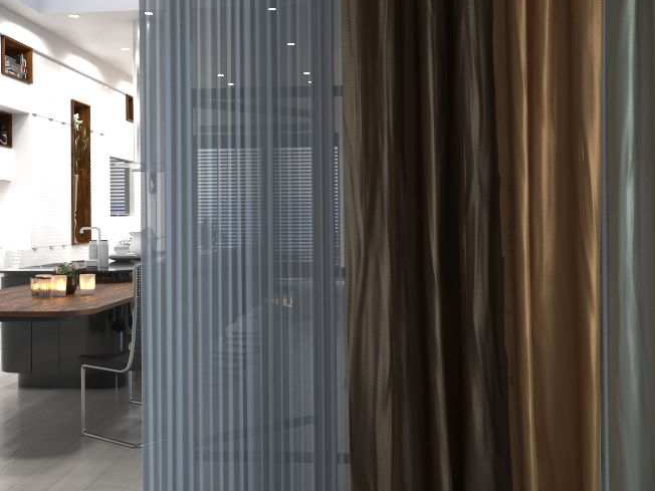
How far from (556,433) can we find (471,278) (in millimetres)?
420

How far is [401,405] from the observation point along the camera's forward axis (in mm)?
2151

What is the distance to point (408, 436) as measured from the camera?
216 centimetres

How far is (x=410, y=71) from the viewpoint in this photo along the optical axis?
216 centimetres

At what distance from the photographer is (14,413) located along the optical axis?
5.75 m

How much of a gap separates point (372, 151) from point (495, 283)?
1.45 ft

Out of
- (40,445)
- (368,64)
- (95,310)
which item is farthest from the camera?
(40,445)

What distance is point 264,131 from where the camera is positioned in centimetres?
227

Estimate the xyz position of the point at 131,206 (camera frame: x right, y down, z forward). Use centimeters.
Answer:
(-295, -59, 1326)

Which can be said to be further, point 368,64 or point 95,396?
point 95,396

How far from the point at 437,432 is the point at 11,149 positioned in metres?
8.20

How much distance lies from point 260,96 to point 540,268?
82 centimetres

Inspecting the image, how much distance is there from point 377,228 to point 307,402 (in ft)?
1.64

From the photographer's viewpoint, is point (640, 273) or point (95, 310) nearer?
point (640, 273)

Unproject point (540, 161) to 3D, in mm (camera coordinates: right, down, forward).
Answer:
(513, -204, 2160)

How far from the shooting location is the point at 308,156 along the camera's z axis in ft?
7.36

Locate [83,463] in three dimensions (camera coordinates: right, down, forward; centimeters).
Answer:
(-125, 112, 458)

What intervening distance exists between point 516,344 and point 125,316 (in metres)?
4.76

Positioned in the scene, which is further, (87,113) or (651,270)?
(87,113)

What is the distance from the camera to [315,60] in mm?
2260

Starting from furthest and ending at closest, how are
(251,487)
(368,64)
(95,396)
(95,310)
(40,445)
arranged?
(95,396), (40,445), (95,310), (251,487), (368,64)

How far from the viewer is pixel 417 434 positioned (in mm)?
2162

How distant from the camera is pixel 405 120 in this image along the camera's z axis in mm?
2160
